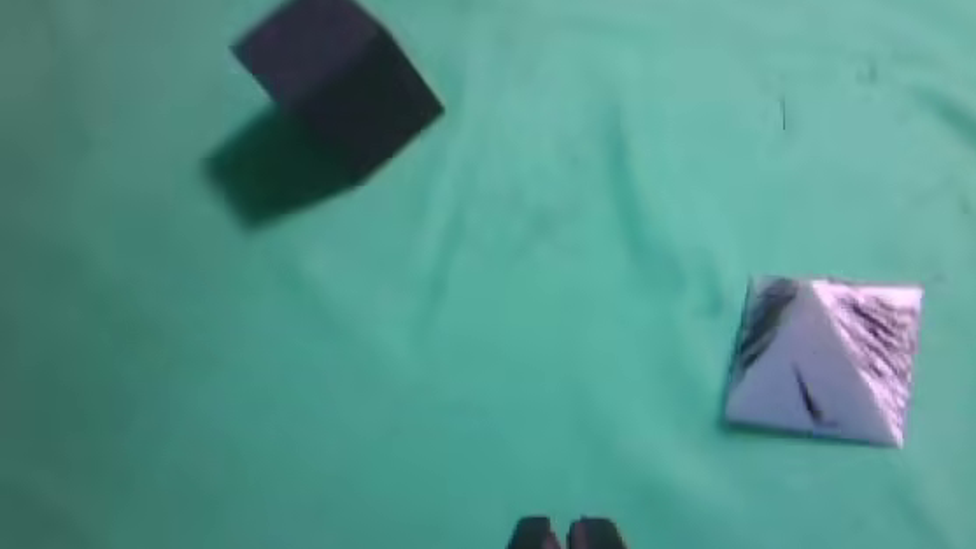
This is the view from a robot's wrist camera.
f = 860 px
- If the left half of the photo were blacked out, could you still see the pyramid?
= yes
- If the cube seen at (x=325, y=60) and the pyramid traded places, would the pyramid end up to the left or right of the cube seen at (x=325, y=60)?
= left
